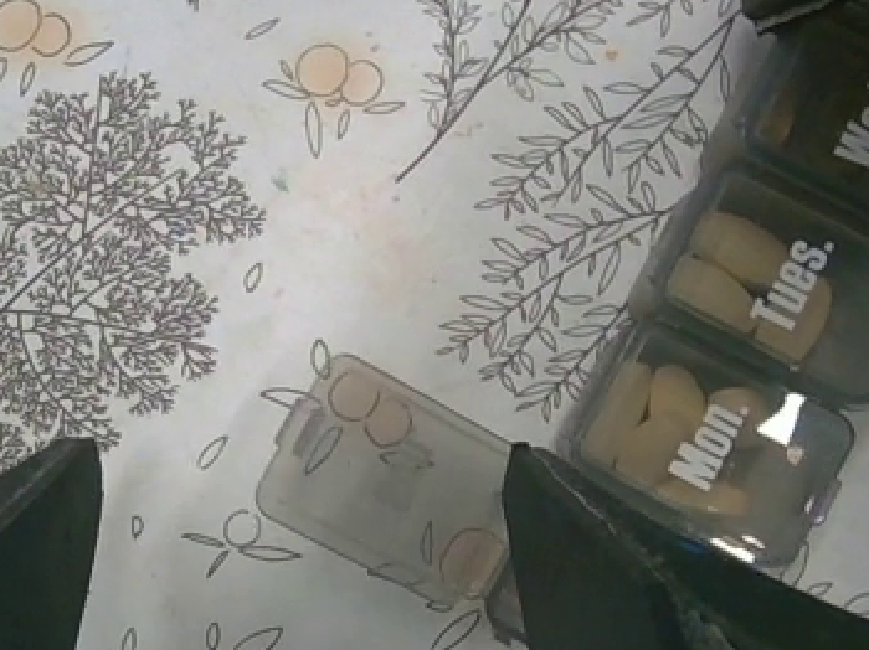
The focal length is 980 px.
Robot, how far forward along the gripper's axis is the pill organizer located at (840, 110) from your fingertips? I'd say 45 mm.
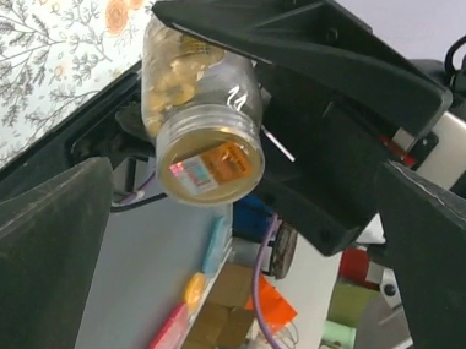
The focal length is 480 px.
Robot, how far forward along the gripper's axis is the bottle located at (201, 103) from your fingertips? I'd say 34 mm.
